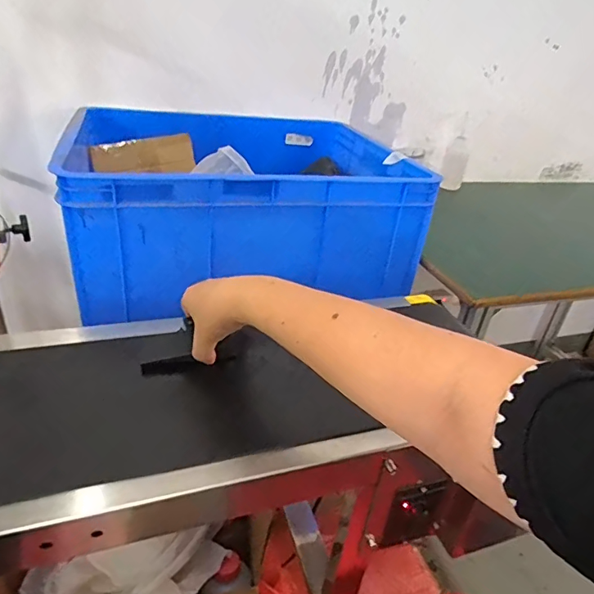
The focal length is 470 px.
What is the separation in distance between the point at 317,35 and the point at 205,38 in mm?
244

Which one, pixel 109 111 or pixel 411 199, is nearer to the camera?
pixel 411 199

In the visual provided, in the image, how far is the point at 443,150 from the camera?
124.8 cm

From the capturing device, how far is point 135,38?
3.073 feet

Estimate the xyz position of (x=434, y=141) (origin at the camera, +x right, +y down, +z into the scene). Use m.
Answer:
(0.362, -0.409, 1.221)

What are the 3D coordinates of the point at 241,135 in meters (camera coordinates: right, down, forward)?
(-0.127, -0.373, 1.074)

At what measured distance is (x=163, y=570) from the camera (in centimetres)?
72.5

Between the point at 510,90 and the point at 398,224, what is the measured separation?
0.801m

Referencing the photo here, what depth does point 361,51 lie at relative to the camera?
1.074 meters

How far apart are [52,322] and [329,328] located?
1.019 meters

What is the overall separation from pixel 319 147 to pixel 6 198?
0.712m

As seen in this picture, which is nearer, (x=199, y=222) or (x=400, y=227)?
(x=199, y=222)

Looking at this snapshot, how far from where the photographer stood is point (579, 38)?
141.9cm

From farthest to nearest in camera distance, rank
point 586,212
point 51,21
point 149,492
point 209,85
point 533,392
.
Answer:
point 586,212, point 209,85, point 51,21, point 149,492, point 533,392

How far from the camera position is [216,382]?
516 mm

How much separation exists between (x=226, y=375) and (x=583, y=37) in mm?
1584

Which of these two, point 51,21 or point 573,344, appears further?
point 573,344

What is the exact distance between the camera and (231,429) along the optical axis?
0.512 meters

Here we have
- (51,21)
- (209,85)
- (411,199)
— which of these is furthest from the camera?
(209,85)

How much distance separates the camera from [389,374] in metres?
0.320

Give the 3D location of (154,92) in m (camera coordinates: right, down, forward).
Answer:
(-0.310, -0.444, 1.013)

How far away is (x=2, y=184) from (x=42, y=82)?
228 millimetres

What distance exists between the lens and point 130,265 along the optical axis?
2.201 feet
